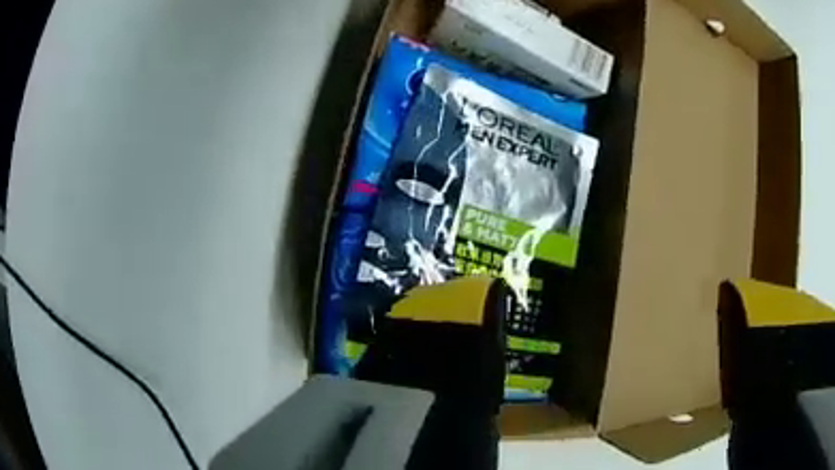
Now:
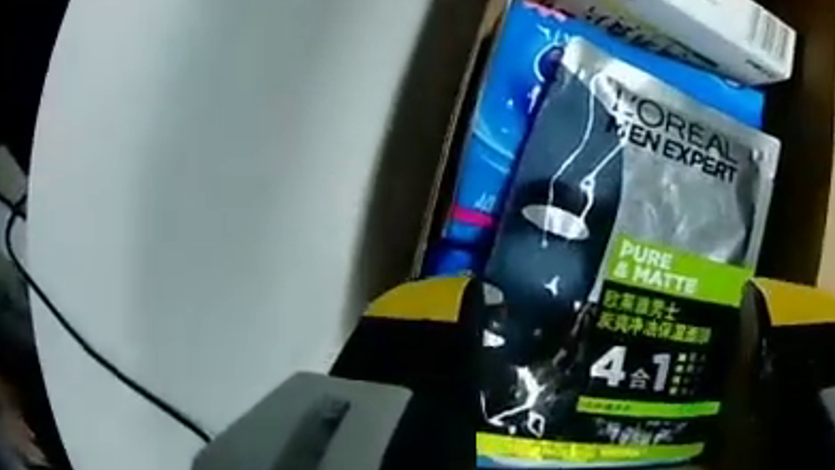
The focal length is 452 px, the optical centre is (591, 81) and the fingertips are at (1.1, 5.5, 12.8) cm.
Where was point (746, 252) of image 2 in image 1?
[570, 223]
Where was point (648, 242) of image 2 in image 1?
[487, 210]
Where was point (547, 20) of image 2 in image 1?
[415, 51]
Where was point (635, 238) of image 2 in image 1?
[477, 206]
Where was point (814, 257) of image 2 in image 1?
[620, 228]
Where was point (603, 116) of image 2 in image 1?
[452, 119]
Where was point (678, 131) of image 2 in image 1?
[508, 130]
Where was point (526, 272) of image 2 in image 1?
[399, 228]
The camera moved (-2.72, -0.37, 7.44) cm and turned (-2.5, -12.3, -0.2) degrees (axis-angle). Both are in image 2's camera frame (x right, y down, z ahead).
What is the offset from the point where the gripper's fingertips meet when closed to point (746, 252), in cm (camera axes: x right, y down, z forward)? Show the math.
Same point in image 1: (570, 223)
Lens distortion: too large to triangulate
Depth ≈ 18.2 cm
Right of the camera ≈ 6.9 cm
Down from the camera ≈ 7.6 cm
From the fingertips = (right, down, depth) - fingertips = (6.9, 7.6, 18.2) - (1.1, 5.5, 12.8) = (5.8, 2.1, 5.4) cm
Between the fingers? no
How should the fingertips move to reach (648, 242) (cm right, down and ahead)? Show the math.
Same point in image 1: (487, 210)
Lens distortion: too large to triangulate
Depth ≈ 16.5 cm
Right of the camera ≈ 2.2 cm
Down from the camera ≈ 6.2 cm
From the fingertips = (right, down, depth) - fingertips = (2.2, 6.2, 16.5) - (1.1, 5.5, 12.8) = (1.1, 0.7, 3.7) cm
Between the fingers? no
